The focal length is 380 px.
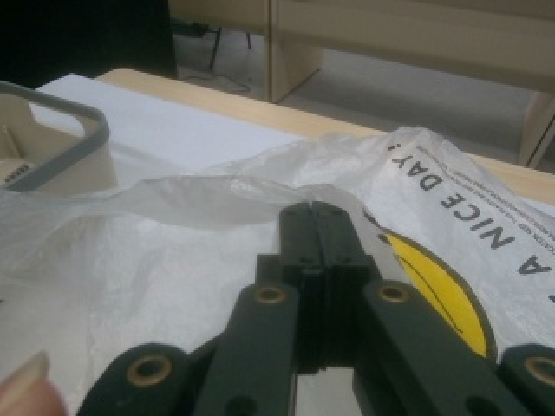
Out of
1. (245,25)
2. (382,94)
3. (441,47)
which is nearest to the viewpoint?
(441,47)

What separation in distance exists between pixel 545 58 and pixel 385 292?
5.432 ft

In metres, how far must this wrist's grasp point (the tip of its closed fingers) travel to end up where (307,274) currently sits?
0.035

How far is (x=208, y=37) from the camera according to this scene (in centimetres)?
261.9

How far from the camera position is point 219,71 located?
2.223m

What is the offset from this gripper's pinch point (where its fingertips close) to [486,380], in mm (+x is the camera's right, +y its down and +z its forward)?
(19, 17, -62)

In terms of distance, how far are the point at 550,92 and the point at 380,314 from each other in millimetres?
1709

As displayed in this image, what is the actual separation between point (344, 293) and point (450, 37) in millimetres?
1643

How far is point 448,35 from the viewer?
1.434 m

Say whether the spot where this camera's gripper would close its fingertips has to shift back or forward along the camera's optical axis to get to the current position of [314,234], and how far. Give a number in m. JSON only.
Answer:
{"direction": "back", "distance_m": 0.019}

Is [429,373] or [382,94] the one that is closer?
[429,373]

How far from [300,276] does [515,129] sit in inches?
85.99

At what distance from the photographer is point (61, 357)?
261 mm

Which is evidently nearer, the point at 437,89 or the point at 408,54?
the point at 408,54

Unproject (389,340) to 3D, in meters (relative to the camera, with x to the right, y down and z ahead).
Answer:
(0.017, 0.021, 0.059)

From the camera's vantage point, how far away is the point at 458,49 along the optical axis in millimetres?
1445

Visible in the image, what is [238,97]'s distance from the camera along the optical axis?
603 mm

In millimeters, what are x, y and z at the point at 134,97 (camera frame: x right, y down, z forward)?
(-211, -163, 555)

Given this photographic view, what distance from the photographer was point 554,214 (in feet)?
1.268

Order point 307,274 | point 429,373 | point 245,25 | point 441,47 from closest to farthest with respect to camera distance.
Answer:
point 429,373 < point 307,274 < point 441,47 < point 245,25

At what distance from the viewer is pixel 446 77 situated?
2293mm

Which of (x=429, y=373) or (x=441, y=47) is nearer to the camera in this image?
(x=429, y=373)

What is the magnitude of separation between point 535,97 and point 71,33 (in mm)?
2017

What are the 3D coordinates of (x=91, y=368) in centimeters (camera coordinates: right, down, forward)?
(-12.6, 10.8, 25.2)

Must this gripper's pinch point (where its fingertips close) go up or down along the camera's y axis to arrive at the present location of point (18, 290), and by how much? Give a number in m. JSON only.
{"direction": "down", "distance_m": 0.059}

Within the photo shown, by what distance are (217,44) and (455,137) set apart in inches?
60.04

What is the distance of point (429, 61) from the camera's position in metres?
1.528
